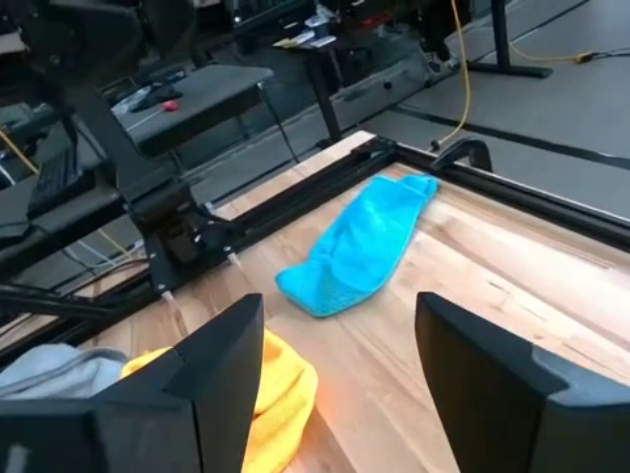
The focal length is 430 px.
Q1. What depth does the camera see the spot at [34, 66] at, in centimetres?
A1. 26.2cm or so.

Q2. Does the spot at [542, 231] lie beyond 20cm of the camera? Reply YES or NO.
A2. YES

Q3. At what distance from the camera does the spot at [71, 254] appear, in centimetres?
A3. Approximately 89.8cm.

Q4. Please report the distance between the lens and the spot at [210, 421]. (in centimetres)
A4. Approximately 6.3cm.

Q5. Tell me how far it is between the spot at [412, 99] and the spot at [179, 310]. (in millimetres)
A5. About 3210mm apart.

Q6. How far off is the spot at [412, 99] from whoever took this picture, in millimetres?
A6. The spot at [412, 99] sits about 3399mm away.

